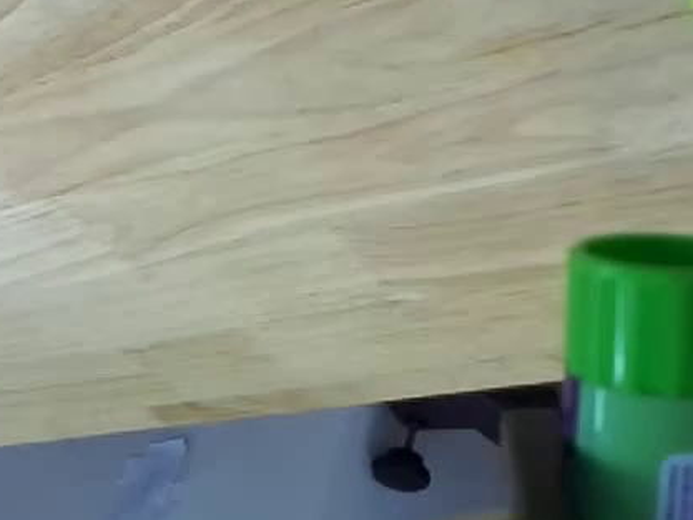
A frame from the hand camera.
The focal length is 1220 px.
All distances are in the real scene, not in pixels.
What distance is there between the spot at pixel (24, 147) and the spot at pixel (379, 132)? I get 149 millimeters.
What distance is there between the spot at pixel (278, 253) and the spot at pixel (216, 271)? I get 37 millimeters.
What distance is there between the spot at pixel (640, 472) and the spot at pixel (226, 148)? I get 325 millimeters.
Distance of the spot at pixel (24, 147) from the lens? Maybe 486 millimeters.
The spot at pixel (278, 253) or the spot at pixel (640, 472), which one's closer? Should be the spot at pixel (640, 472).
Give the depth of the spot at pixel (216, 271) relative to the camera. It's 524 millimeters away.
What depth does the camera see the spot at pixel (379, 132) at? About 424 millimeters.
Find the distance between the spot at pixel (296, 195) and the camera. About 467 millimeters from the camera.
